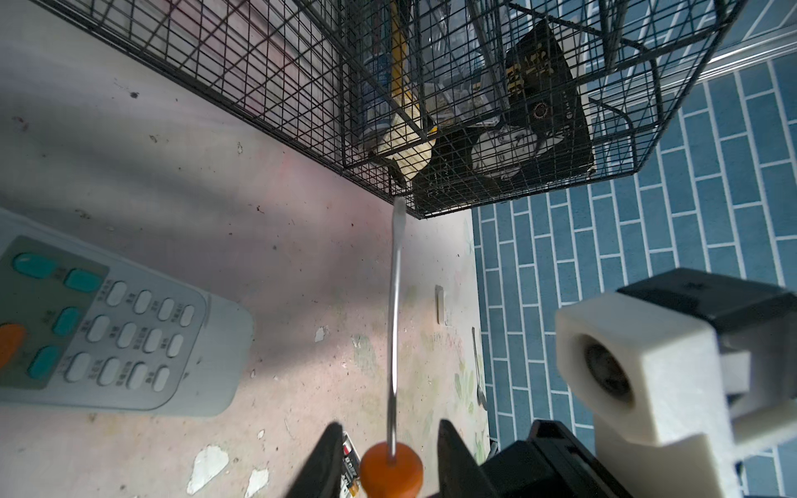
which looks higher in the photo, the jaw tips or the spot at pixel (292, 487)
the jaw tips
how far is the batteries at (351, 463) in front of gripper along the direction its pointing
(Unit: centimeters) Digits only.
8.7
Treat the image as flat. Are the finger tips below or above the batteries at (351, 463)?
above
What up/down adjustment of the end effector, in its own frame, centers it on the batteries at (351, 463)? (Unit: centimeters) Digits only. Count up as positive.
-16.0
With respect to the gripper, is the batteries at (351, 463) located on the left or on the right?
left
